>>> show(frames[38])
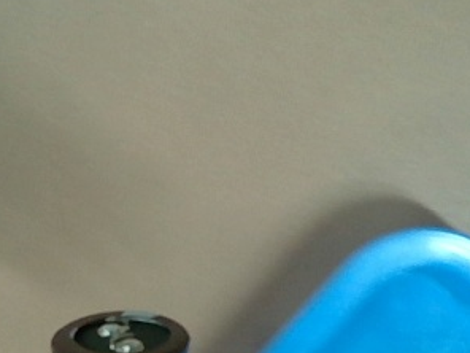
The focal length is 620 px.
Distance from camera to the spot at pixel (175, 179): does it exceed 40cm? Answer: No
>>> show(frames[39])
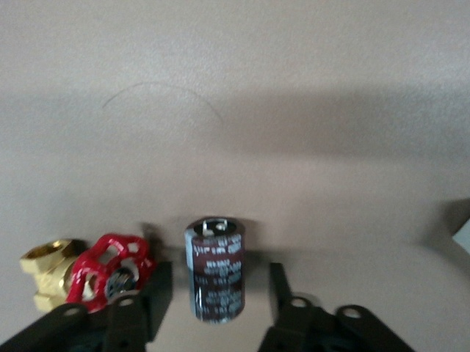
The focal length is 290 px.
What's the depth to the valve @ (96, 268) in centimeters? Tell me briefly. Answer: Around 13.0cm.
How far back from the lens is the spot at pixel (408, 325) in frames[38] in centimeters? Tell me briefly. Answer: About 26.6cm from the camera.
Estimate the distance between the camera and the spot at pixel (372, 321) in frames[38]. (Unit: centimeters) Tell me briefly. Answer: I'd say 26.6cm.
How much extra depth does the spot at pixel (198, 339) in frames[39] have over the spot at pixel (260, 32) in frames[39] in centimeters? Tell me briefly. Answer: By about 5.0cm.
